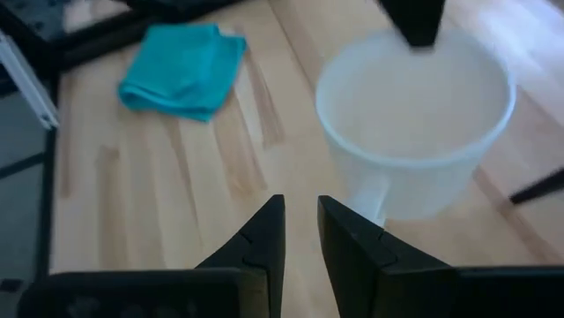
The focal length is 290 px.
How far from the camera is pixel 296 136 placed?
0.358 m

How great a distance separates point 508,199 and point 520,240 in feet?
0.133

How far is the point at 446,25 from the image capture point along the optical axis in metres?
0.390

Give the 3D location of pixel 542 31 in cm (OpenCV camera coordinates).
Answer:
(33.0, -16.1, 35.9)

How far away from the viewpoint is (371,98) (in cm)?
17.9

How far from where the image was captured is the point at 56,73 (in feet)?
1.596

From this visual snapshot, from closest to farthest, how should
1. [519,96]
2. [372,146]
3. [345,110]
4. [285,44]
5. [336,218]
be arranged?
[336,218]
[345,110]
[372,146]
[519,96]
[285,44]

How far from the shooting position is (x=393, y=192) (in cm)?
14.2

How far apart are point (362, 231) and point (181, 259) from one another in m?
0.291

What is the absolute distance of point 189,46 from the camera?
1.439ft

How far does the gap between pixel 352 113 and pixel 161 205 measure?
27.3 centimetres

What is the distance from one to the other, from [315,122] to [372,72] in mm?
192

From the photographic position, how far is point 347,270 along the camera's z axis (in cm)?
7.8

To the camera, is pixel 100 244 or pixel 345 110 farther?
pixel 100 244

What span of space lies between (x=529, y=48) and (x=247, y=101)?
0.362 meters

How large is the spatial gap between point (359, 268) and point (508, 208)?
293mm

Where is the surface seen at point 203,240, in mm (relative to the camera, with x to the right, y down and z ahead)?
(-88, 92, 323)

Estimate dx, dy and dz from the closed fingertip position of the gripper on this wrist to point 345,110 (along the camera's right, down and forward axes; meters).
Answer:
(0.028, -0.047, 0.062)

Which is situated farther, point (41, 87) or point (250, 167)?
point (41, 87)

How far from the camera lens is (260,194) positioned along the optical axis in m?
0.334

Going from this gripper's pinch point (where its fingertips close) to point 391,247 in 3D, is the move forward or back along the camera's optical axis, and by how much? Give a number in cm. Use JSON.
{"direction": "back", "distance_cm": 4.2}

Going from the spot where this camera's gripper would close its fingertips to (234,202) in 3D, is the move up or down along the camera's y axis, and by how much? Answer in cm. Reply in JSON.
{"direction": "down", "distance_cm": 3.3}

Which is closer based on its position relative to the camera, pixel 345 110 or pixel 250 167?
pixel 345 110

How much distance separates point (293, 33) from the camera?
0.435 metres

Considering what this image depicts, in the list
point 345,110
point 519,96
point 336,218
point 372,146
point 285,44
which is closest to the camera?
point 336,218

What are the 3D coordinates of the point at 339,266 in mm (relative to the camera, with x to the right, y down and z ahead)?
(17, 32, 84)

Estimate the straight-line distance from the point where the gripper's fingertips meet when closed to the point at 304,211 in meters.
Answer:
0.211
